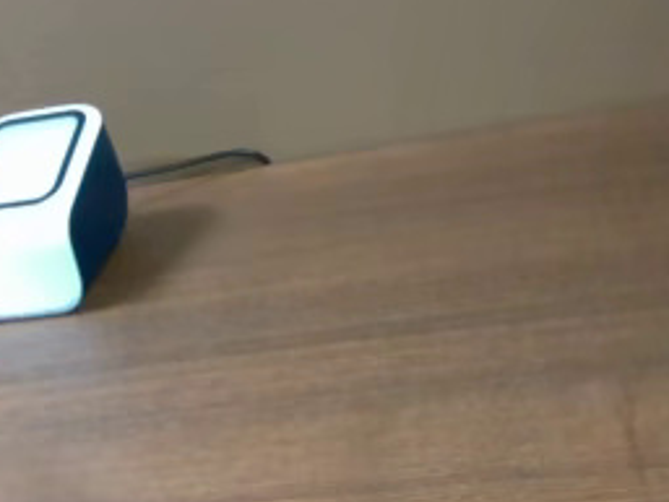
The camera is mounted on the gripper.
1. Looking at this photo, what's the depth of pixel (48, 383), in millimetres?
446 millimetres
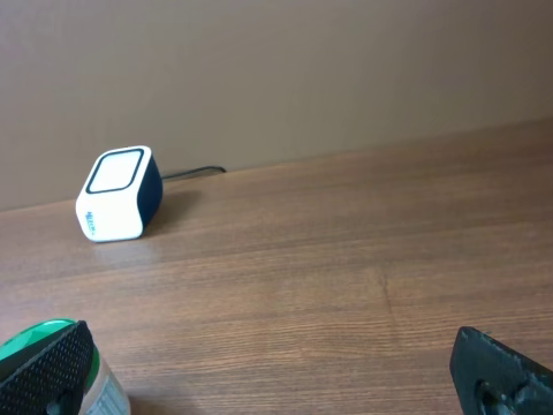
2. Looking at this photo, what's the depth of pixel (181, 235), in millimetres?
480 millimetres
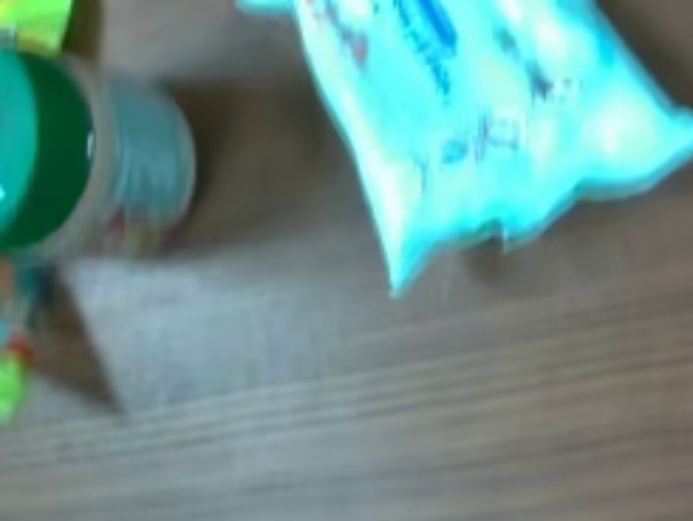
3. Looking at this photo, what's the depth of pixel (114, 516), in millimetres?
328 millimetres
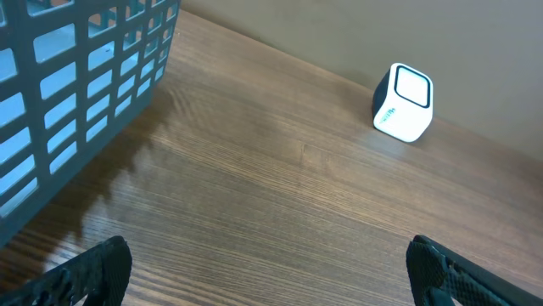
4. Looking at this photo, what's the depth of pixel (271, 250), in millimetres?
259 millimetres
